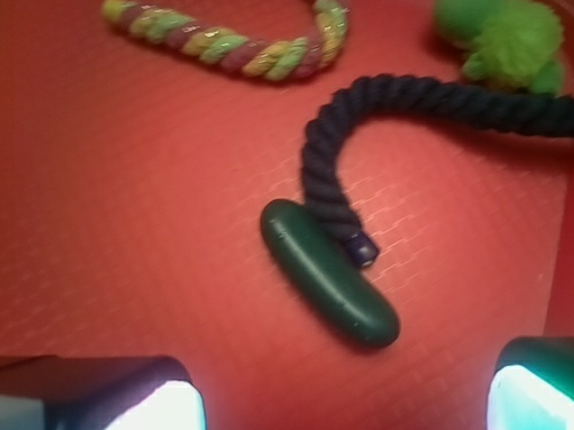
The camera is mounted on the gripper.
The pickle measures 24mm across.
From one end to the other, the pickle is roughly 74mm.
The depth at the red tray is 170mm.
The camera is separated from the pickle by 151mm.
